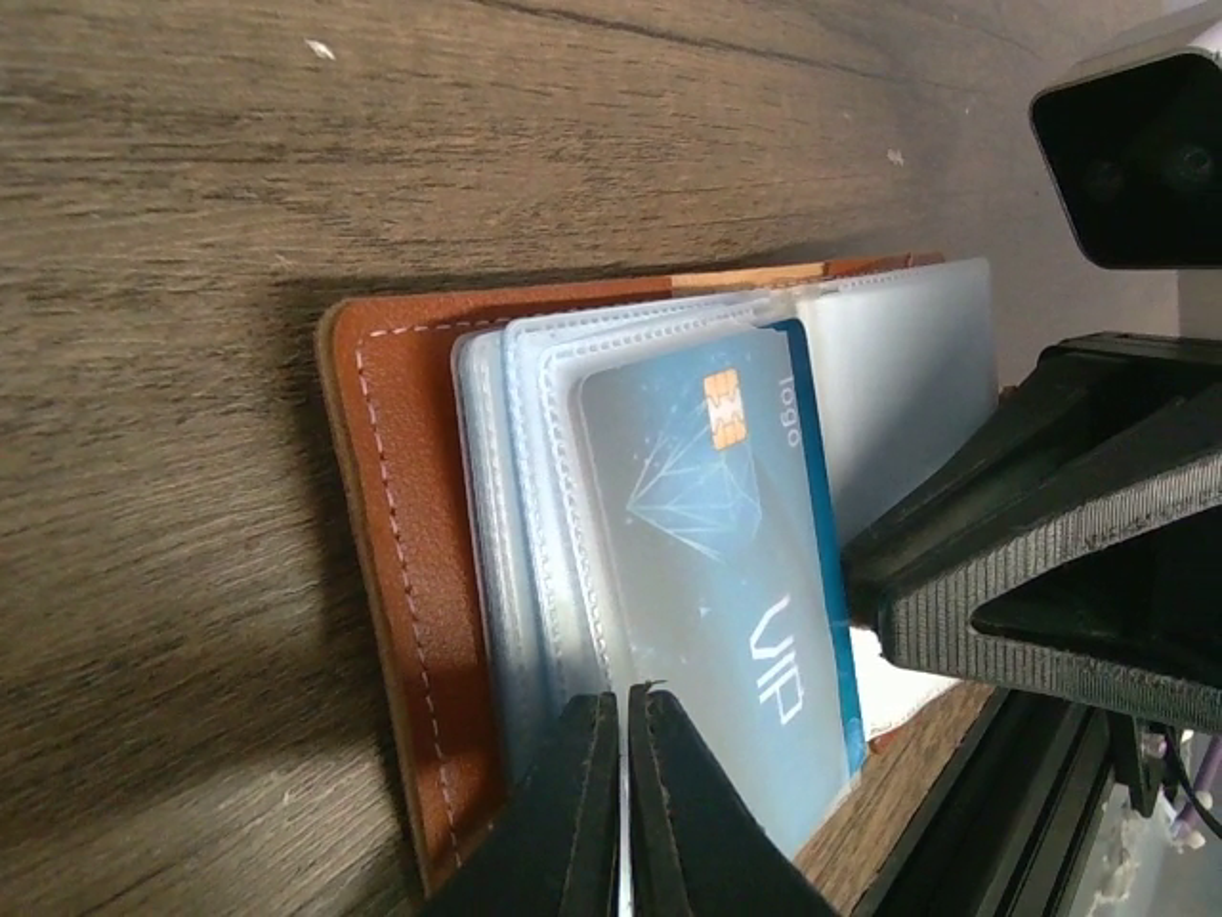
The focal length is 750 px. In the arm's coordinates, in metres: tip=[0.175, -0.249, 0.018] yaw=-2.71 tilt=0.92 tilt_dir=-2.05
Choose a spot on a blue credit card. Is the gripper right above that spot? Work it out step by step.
Blue credit card: pixel (701, 434)
Where the gripper would land: (559, 720)
Error right in the picture ≈ 0.011 m
Error up in the picture ≈ 0.039 m
Picture right, in the arm's axes = (cos(yaw), sin(yaw)) = (cos(-2.71), sin(-2.71)) = (-0.908, -0.418)
Picture up, in the arm's axes = (-sin(yaw), cos(yaw)) = (0.418, -0.908)
Move = error right × picture right + error up × picture up = 0.011 × (-0.908, -0.418) + 0.039 × (0.418, -0.908) = (0.006, -0.040) m
Goal = tip + move = (0.175, -0.249) + (0.006, -0.040) = (0.181, -0.289) m
Distance to move = √(0.006² + (-0.040)²) = 0.040 m
Lined up (within 0.02 m)? 0.040 ≥ 0.02, so no
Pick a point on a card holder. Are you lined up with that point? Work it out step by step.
Card holder: pixel (384, 344)
Where the gripper would land: (559, 720)
Error right in the picture ≈ -0.031 m
Error up in the picture ≈ 0.046 m
Picture right, in the arm's axes = (cos(yaw), sin(yaw)) = (cos(-2.71), sin(-2.71)) = (-0.908, -0.418)
Picture up, in the arm's axes = (-sin(yaw), cos(yaw)) = (0.418, -0.908)
Move = error right × picture right + error up × picture up = -0.031 × (-0.908, -0.418) + 0.046 × (0.418, -0.908) = (0.047, -0.029) m
Goal = tip + move = (0.175, -0.249) + (0.047, -0.029) = (0.222, -0.278) m
Distance to move = √(0.047² + (-0.029)²) = 0.055 m
Lined up (within 0.02 m)? 0.055 ≥ 0.02, so no
